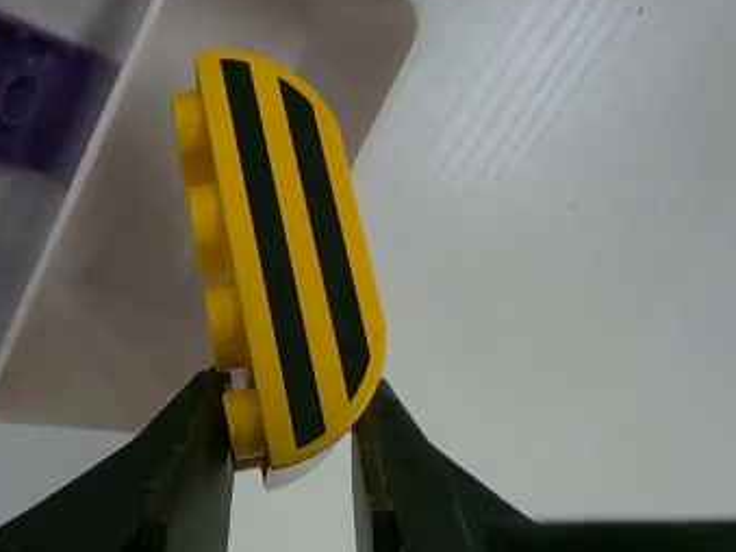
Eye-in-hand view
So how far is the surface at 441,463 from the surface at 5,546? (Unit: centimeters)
4.9 cm.
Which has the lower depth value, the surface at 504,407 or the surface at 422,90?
The surface at 422,90.
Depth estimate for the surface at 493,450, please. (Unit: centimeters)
27.5 cm.
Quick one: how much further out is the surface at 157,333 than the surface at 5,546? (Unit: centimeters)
11.3 cm.
